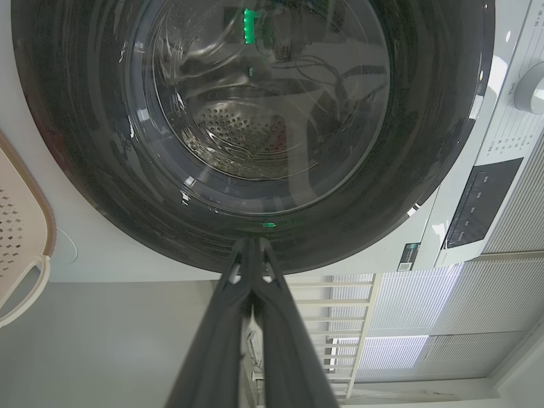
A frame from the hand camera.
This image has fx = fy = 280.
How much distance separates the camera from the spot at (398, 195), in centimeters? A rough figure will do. 37 cm.
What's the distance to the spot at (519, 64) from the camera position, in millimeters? 338 mm.
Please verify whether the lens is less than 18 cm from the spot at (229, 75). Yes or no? No.
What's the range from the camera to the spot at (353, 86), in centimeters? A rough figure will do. 35 cm.
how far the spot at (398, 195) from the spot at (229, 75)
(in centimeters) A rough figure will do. 27 cm.
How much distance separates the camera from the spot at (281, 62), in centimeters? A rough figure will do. 35 cm.
